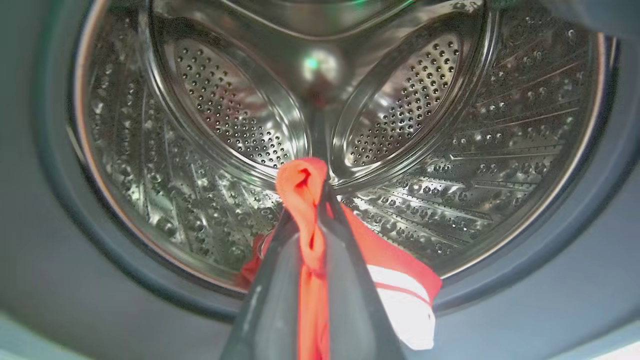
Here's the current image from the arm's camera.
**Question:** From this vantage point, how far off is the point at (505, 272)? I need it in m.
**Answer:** approx. 0.194 metres

